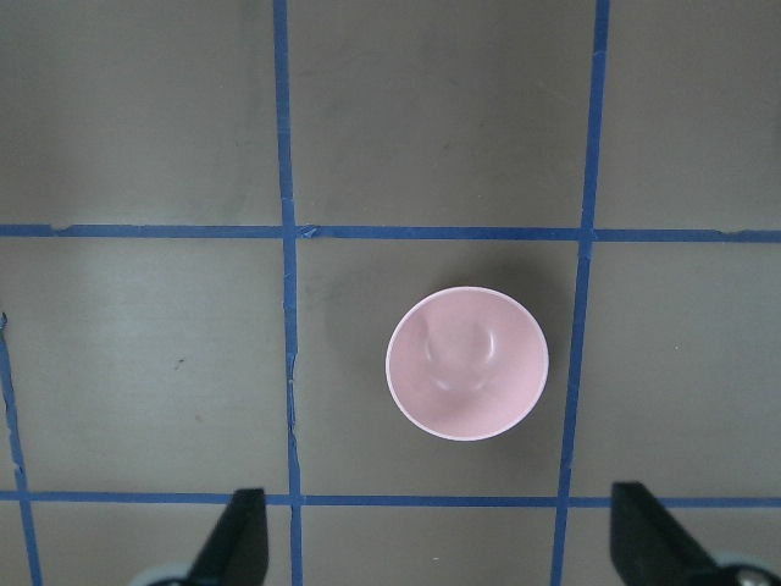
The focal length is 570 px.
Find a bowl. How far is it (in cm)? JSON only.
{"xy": [467, 350], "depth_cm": 46.6}
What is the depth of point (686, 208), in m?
0.44
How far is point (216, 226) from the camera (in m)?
0.45
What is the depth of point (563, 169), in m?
0.44
